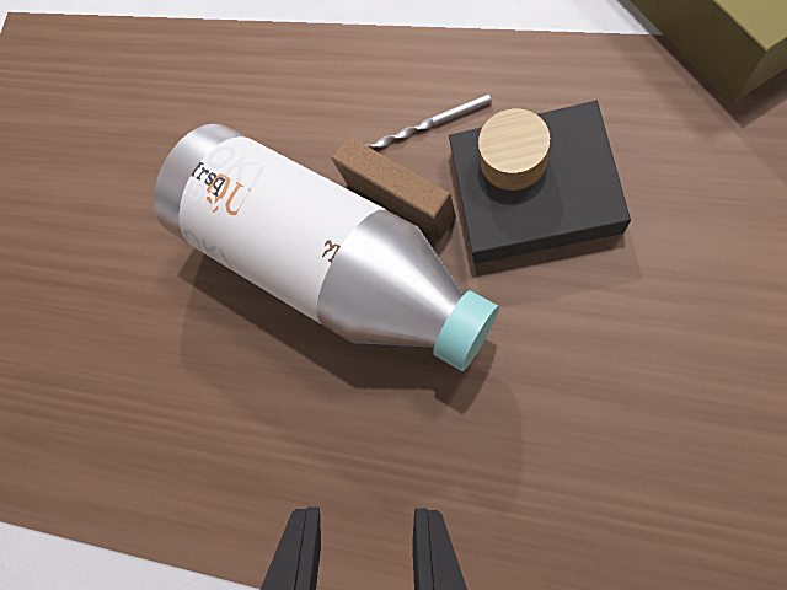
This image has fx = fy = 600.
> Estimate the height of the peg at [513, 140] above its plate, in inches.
Approx. 0.7 inches
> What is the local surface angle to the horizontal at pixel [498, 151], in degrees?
Approx. 0°
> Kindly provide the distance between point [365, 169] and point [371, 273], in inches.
Approx. 2.4 inches
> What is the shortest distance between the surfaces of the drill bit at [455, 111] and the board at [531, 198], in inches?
Approx. 0.6 inches
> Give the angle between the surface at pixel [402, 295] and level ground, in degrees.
Approx. 28°
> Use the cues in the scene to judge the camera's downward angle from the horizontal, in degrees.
Approx. 73°
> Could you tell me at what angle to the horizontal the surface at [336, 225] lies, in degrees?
Approx. 16°
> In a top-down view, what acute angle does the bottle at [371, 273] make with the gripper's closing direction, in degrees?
Approx. 31°
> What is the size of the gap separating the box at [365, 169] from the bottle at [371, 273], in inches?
Approx. 0.3 inches
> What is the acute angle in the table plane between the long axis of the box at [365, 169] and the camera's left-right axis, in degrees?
Approx. 35°
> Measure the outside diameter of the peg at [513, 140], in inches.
Approx. 1.1 inches
